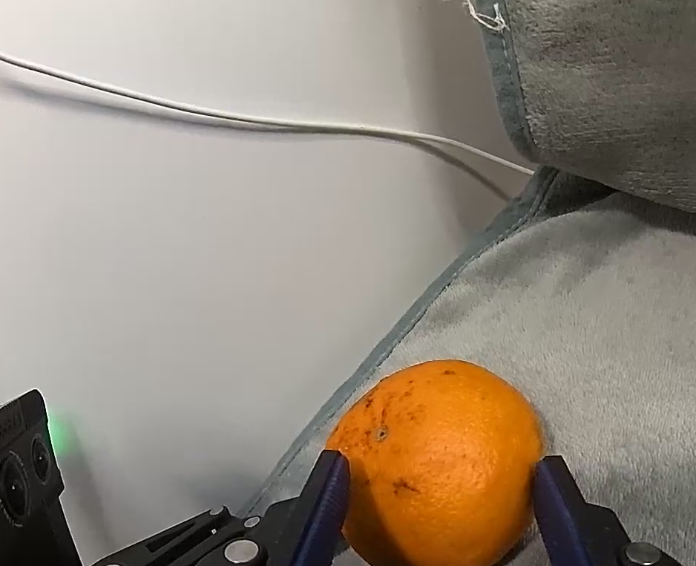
How far is the point at (74, 344) from where the picture was taken? (Unit: mm)
Answer:
170 mm.
Give the depth of the point at (378, 29) relative to the camera. (Unit: mm)
Answer:
179 mm.
distance camera the point at (77, 159)
(Unit: mm)
Answer:
151 mm.
Give me the range from the camera to the point at (465, 209). (Unit: mm)
Answer:
228 mm.
